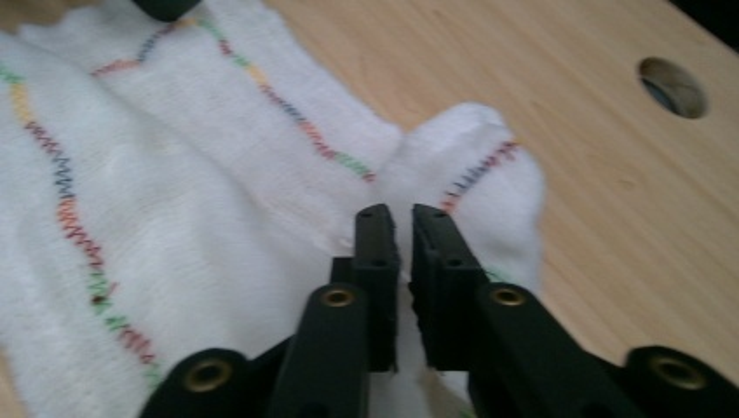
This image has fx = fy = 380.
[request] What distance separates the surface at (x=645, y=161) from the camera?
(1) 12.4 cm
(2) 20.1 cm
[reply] 2
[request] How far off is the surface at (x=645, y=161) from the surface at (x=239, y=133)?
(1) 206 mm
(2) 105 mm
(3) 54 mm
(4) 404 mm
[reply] 1
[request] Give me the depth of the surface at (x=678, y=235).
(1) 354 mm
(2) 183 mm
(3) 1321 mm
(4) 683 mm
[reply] 2
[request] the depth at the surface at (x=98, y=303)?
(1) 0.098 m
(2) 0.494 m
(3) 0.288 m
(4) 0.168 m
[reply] 1
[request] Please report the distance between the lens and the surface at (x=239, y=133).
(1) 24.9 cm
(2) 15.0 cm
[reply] 2
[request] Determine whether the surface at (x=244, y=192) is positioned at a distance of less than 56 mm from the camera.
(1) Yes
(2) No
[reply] 2
